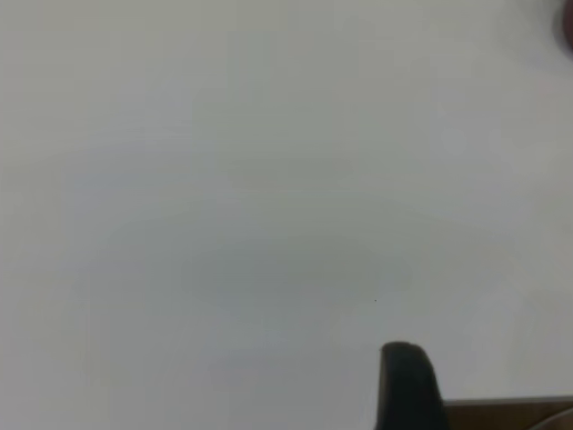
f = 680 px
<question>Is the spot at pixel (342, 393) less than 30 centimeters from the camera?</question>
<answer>No</answer>
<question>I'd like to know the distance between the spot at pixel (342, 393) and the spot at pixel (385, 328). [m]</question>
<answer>Looks like 0.056 meters.</answer>
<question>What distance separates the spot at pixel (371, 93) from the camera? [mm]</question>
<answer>About 565 millimeters from the camera.</answer>
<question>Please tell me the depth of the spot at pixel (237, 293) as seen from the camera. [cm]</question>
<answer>Somewhere near 48.9 centimeters.</answer>
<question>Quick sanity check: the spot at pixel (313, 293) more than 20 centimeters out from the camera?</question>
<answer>Yes</answer>
